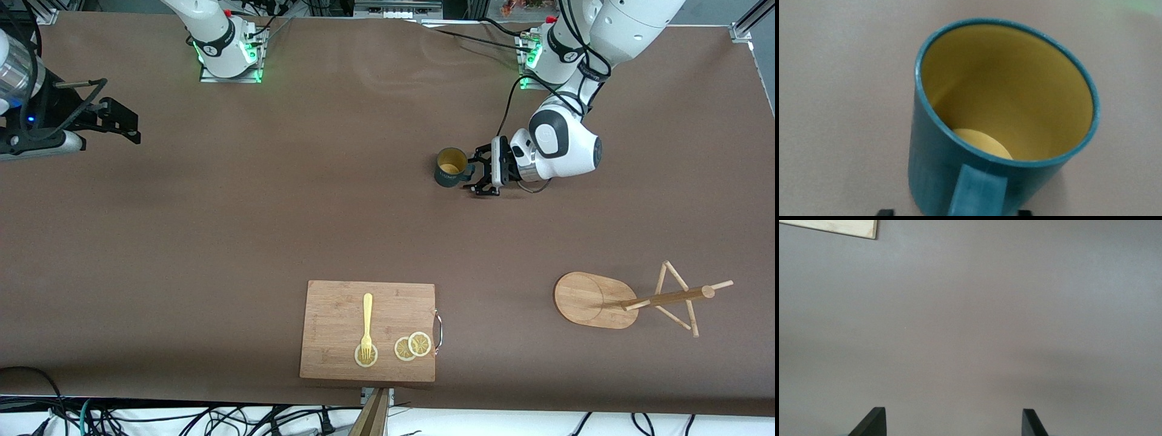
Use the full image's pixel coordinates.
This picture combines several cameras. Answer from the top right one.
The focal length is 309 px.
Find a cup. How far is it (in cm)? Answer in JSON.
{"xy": [996, 143], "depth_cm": 21.3}
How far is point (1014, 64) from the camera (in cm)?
16.9
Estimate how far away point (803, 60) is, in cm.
22.8
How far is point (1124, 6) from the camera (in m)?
0.411
